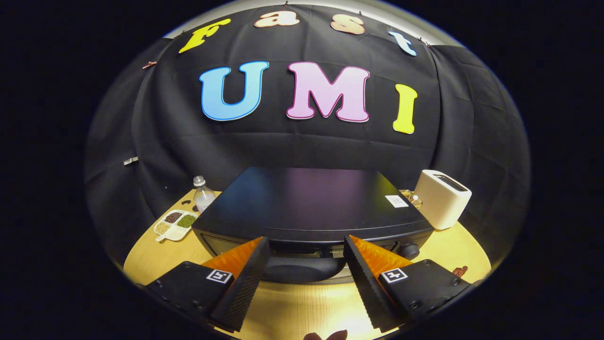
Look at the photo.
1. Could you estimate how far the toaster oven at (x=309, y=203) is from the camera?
Roughly 214 millimeters.
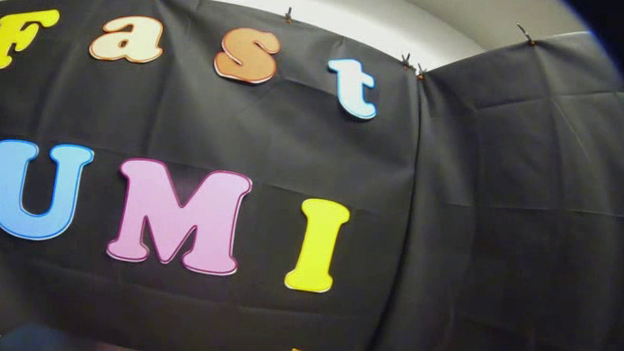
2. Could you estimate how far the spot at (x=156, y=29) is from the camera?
Roughly 818 millimeters.
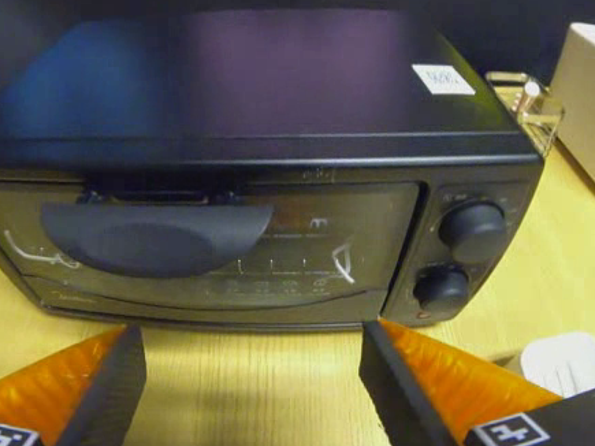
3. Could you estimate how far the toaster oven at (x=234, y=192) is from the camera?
Roughly 184 millimeters.
